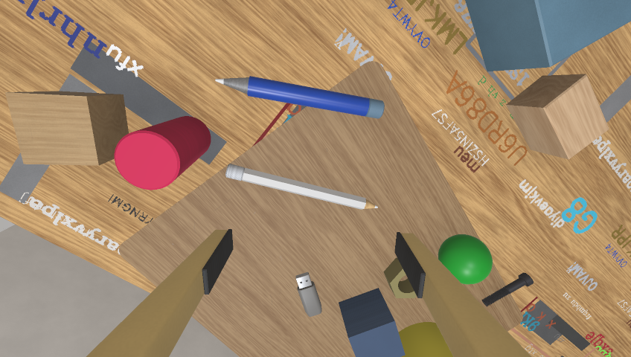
Prompt: am i right that the cylinder at pixel (x=161, y=152) is further from camera than the USB stick at pixel (x=308, y=294)
Write 1 for yes and 0 for no.
Response: 0

Prompt: am i right that the nut at pixel (x=394, y=278) is further from camera than the marker at pixel (x=306, y=96)
Write 1 for yes and 0 for no.
Response: 1

Prompt: am i right that the block at pixel (x=68, y=126) is further from camera than the spot at (x=368, y=120)
Write 1 for yes and 0 for no.
Response: 0

Prompt: am i right that the cube at pixel (x=370, y=326) is further from camera than the spot at (x=553, y=267)
Write 1 for yes and 0 for no.
Response: 0

Prompt: am i right that the spot at (x=242, y=346) is further from camera than the pencil at pixel (x=297, y=187)
Write 1 for yes and 0 for no.
Response: 1

